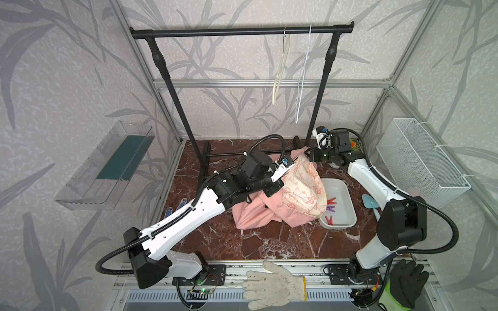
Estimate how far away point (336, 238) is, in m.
0.844
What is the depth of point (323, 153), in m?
0.767
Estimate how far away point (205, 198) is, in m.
0.454
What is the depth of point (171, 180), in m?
1.061
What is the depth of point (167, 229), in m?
0.412
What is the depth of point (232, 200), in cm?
46.5
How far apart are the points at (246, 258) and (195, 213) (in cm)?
47.1
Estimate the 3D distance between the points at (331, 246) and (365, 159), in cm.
43.7
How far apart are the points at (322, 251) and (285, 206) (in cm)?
30.1
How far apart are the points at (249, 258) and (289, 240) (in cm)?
18.3
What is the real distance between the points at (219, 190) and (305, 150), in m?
0.491
